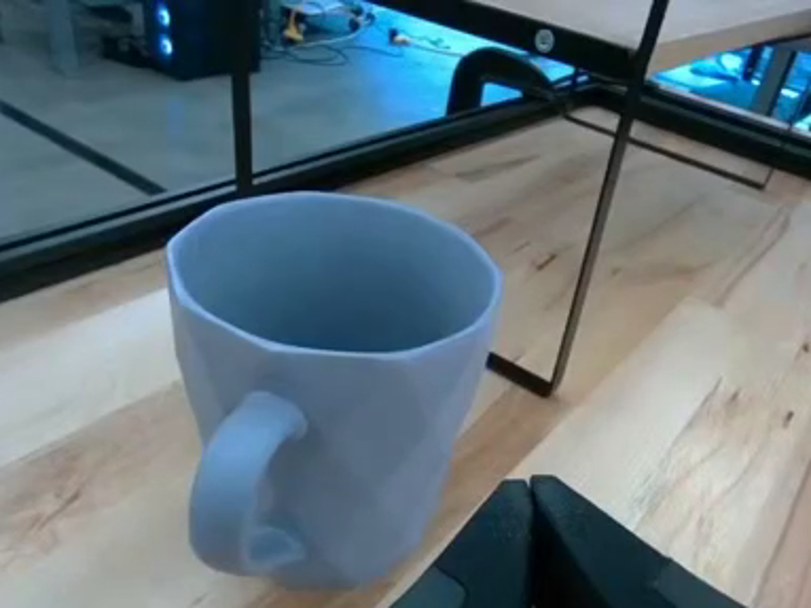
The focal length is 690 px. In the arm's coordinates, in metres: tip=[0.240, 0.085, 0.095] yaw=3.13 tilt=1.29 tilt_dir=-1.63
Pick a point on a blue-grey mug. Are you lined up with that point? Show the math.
Blue-grey mug: pixel (331, 382)
Going straight down, the gripper lands: below the image
Gap right in the image: about -0.038 m
Gap up in the image: about 0.047 m
Image right, in the arm's axes = (cos(yaw), sin(yaw)) = (cos(3.13), sin(3.13)) = (-1.000, 0.012)
Image up, in the arm's axes = (-sin(yaw), cos(yaw)) = (-0.012, -1.000)
Move = gap right * image right + gap up * image up = -0.038 * (-1.000, 0.012) + 0.047 * (-0.012, -1.000) = (0.037, -0.047) m
New position = tip + move = (0.240, 0.085) + (0.037, -0.047) = (0.277, 0.038) m
Length of the move = sqrt(0.037^2 + (-0.047)^2) = 0.060 m
Lined up (within 0.02 m)? 0.060 >= 0.02, so no
